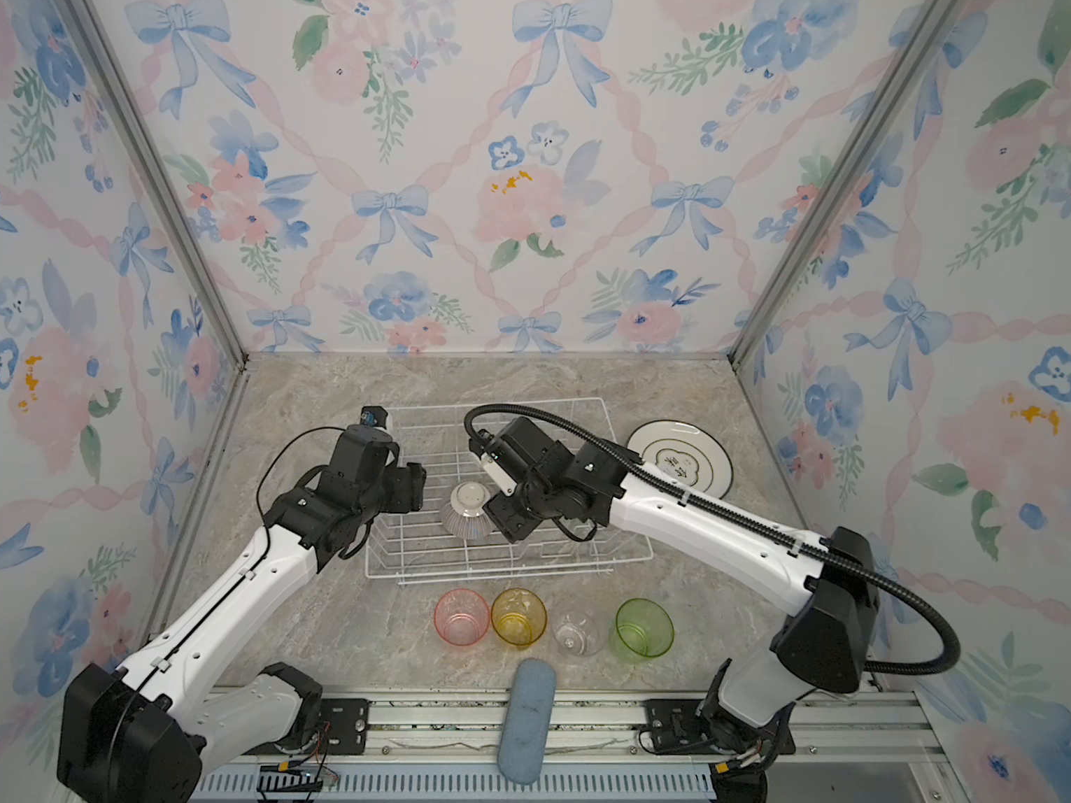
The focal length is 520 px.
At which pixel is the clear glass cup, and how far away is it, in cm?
(581, 631), 83.4 cm
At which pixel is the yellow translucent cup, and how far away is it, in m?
(518, 615), 0.849 m
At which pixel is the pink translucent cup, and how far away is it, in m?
(462, 616), 0.853 m
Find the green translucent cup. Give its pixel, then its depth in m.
(643, 629), 0.837 m
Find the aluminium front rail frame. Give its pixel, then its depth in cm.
(294, 735), 66.1 cm
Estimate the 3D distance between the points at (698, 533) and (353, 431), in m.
0.377
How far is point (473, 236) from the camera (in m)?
1.030
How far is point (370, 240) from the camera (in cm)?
103.5
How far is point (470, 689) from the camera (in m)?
0.799
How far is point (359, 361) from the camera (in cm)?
122.3
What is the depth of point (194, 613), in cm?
45.7
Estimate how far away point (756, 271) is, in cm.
108.7
